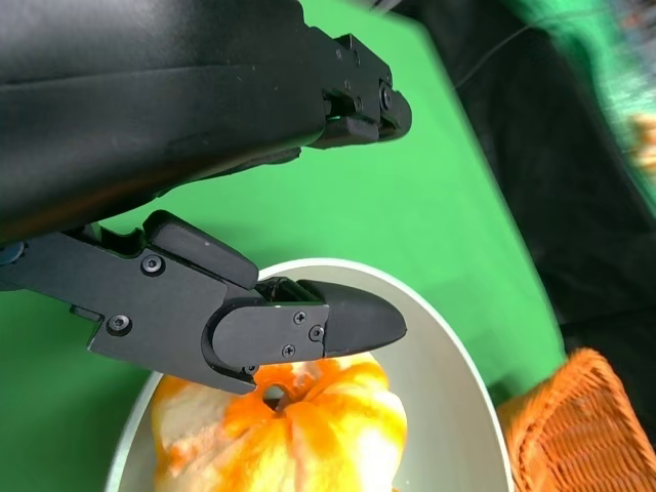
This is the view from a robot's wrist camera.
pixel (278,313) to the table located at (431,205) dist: 340 mm
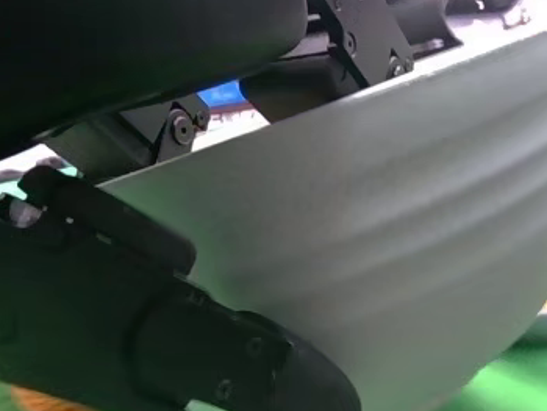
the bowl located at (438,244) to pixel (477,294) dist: 27 mm
